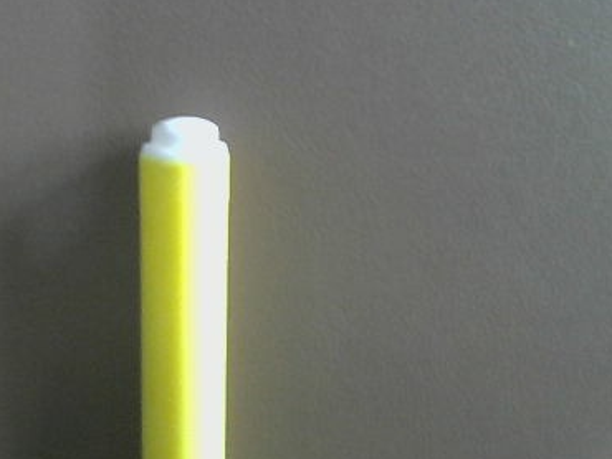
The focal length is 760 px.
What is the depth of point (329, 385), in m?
0.151
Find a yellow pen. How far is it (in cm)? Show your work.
Location: (186, 156)
Opposite edges: (141, 317), (225, 317)
Apparent size = 225 - 141 = 84 px
Physical size ≈ 1.5 cm
Depth = focal length · physical size / apparent size = 760 · 1.5 / 84 = 13.6 cm
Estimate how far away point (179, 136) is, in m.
0.135
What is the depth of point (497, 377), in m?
0.152
